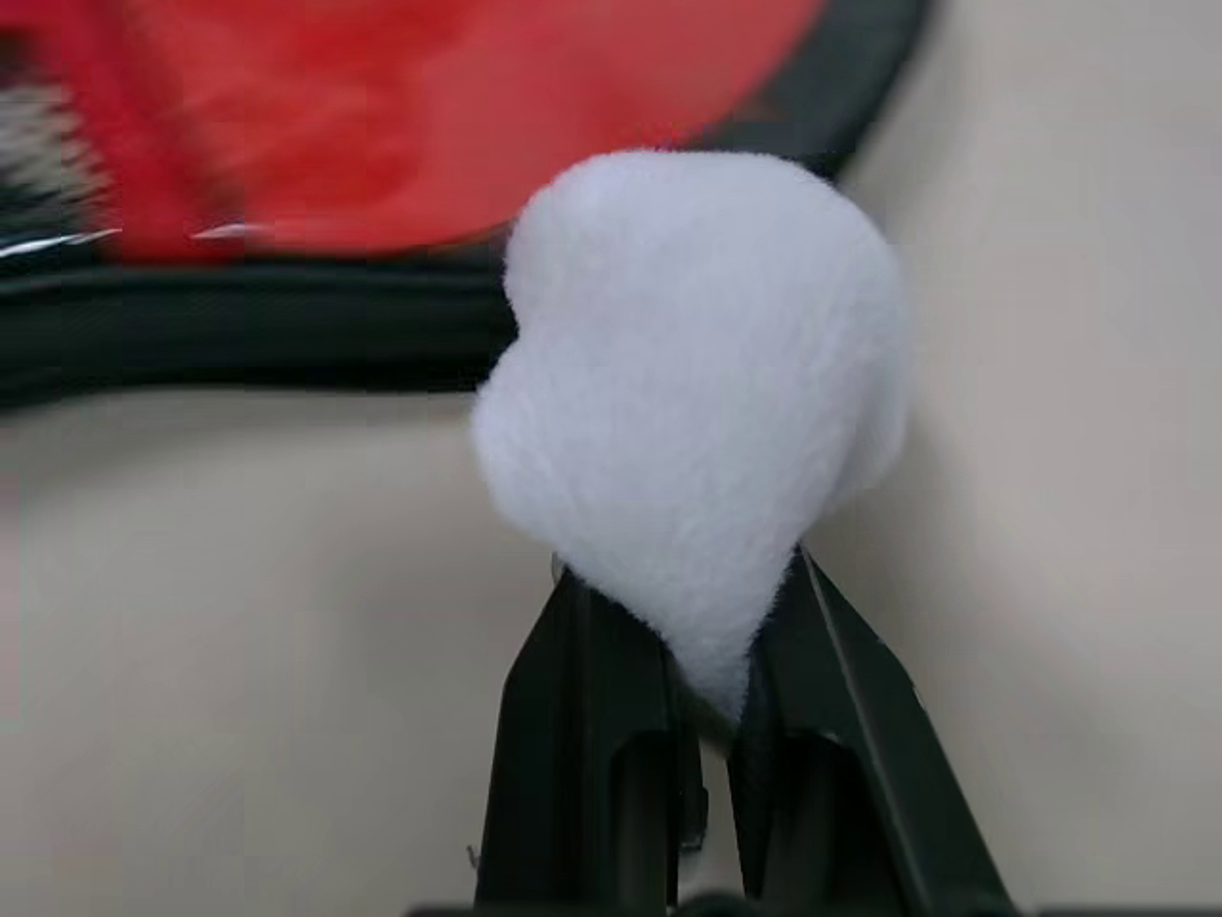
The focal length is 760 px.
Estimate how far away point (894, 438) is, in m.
0.08
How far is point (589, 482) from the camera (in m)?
0.06
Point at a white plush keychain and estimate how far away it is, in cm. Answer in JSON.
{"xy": [695, 392], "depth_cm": 6.2}
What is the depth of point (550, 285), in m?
0.07
